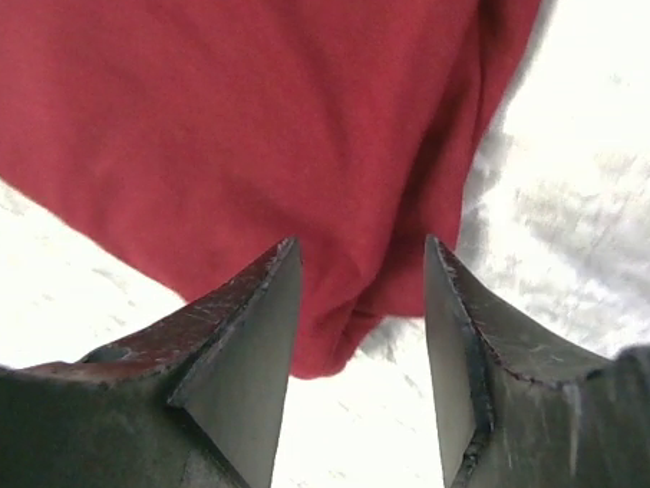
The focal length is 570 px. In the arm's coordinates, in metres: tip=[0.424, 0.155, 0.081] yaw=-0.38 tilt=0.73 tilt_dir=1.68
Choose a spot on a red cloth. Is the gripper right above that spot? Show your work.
Red cloth: pixel (217, 49)
Spot straight below the gripper: (424, 202)
Offset right in the image ≈ -0.081 m
Offset up in the image ≈ 0.051 m
Image right, in the arm's axes = (cos(yaw), sin(yaw)) = (cos(-0.38), sin(-0.38)) = (0.929, -0.371)
Image up, in the arm's axes = (-sin(yaw), cos(yaw)) = (0.371, 0.929)
Move = offset right × image right + offset up × image up = -0.081 × (0.929, -0.371) + 0.051 × (0.371, 0.929) = (-0.056, 0.077) m
New position = tip + move = (0.424, 0.155) + (-0.056, 0.077) = (0.368, 0.232) m
Length of the move = √((-0.056)² + 0.077²) = 0.095 m
Lined up (within 0.02 m)? 0.095 ≥ 0.02, so no
